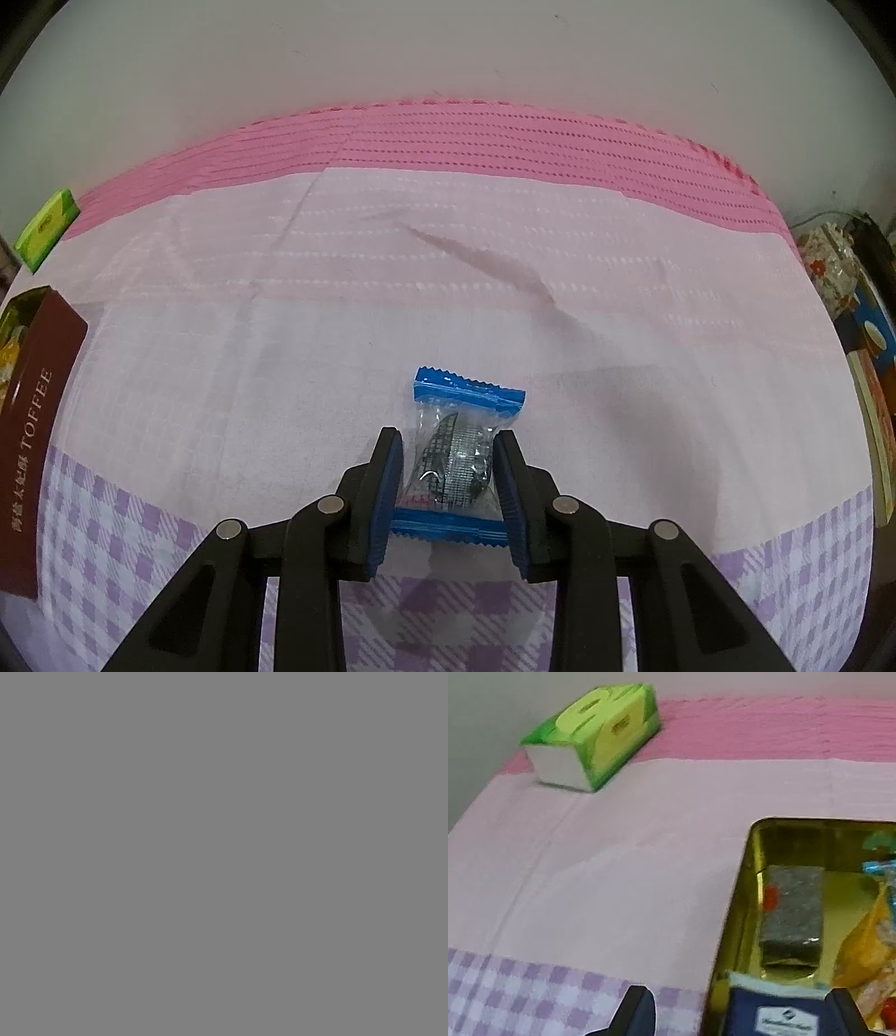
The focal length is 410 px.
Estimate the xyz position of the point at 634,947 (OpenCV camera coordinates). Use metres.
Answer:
(-0.026, 0.062, 0.271)

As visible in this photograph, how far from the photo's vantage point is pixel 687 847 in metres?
0.327

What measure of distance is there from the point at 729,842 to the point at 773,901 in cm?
9.4

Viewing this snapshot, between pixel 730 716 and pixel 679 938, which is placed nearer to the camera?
pixel 679 938

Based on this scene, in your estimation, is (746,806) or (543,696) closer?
(746,806)

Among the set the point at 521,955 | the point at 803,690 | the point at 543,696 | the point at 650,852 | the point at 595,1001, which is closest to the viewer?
the point at 595,1001

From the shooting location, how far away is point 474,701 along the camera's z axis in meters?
0.625

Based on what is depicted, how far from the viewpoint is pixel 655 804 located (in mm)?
380

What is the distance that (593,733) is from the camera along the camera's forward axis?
39.5 cm

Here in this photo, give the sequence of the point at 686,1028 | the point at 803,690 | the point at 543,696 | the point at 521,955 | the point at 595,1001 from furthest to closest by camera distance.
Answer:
1. the point at 543,696
2. the point at 803,690
3. the point at 521,955
4. the point at 595,1001
5. the point at 686,1028

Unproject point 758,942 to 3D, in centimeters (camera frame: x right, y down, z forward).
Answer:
(5.3, 5.5, 24.5)

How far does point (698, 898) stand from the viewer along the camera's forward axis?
28.9 cm

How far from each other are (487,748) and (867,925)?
0.718 m

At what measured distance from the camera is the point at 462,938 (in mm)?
320

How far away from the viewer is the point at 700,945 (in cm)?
26.1

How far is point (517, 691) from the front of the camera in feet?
1.940

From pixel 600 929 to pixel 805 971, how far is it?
0.479 feet

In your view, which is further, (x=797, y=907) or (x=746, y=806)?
(x=746, y=806)

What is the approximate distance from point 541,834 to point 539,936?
12.6 cm

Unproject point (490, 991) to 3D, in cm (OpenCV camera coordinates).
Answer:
(-13.9, 9.8, 27.3)

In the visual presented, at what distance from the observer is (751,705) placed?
482 mm

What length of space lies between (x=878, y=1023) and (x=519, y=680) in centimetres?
64.1

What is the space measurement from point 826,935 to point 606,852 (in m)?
0.192
